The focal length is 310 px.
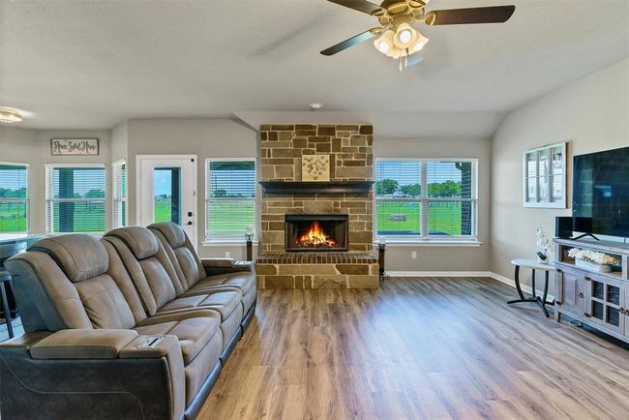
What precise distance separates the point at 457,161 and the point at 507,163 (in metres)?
0.78

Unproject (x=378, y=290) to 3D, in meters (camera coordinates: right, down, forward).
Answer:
(0.95, 1.19, 4.51)

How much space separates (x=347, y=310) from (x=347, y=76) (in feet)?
8.91

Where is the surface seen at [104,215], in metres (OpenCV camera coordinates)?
(-3.96, 0.10, 5.81)

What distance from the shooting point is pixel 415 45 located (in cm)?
207

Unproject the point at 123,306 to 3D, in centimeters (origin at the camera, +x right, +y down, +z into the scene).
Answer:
(-129, 65, 207)

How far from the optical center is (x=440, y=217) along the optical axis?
5508 mm

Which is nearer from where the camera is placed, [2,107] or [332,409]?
[332,409]

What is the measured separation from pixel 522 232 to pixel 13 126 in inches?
343

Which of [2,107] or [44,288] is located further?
[2,107]

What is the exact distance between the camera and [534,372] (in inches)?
90.7

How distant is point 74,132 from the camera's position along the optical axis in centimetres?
576

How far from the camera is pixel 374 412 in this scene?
6.10 feet

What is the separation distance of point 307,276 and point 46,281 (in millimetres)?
3326

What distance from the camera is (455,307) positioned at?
12.3 ft

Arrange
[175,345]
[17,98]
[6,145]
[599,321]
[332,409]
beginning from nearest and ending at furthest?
[175,345]
[332,409]
[599,321]
[17,98]
[6,145]

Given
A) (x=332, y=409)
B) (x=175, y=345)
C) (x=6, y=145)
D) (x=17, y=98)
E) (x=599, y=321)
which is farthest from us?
(x=6, y=145)

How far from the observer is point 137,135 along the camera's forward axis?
17.2ft

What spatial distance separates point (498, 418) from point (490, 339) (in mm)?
1203

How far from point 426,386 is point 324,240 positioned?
3.24 meters

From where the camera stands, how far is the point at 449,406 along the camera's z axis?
1910 millimetres

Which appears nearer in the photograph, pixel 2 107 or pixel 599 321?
pixel 599 321

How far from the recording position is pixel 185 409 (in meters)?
1.63
